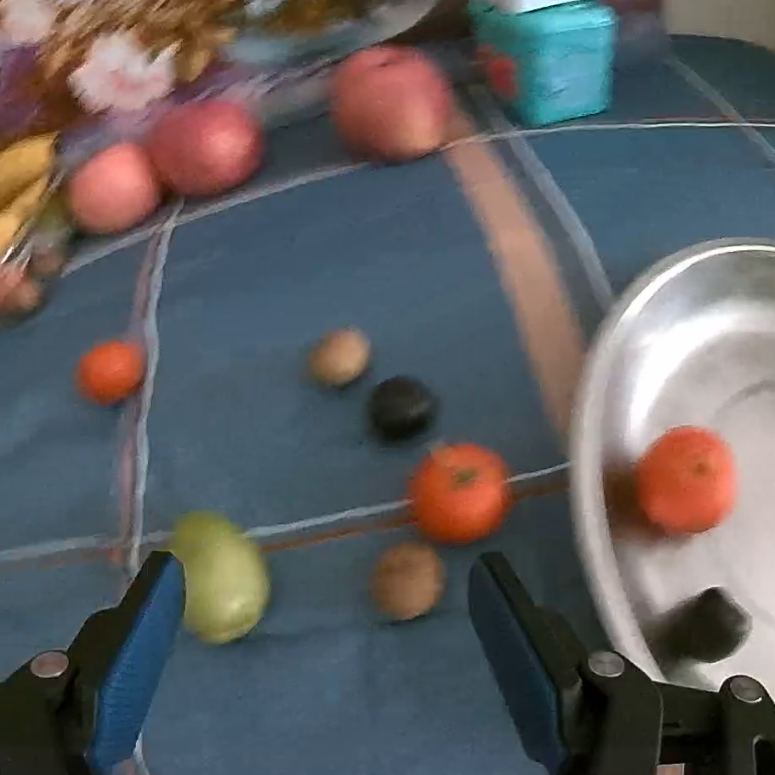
Operator: Which way would a fan aimed from the green mango at [220, 574] at the brown nut at [405, 581] push the air, right or left as seen by the camera?
Robot: Right.
Operator: Using screen coordinates where y increases downward, is the dy needed to move a cursor from the green mango at [220, 574] to the dark fruit at [401, 406] positive or negative?
Robot: Negative.
Operator: Which half, top or bottom, does the green mango at [220, 574] occupy after the frame is given a three-quarter turn anticlockwise?
Robot: Top.
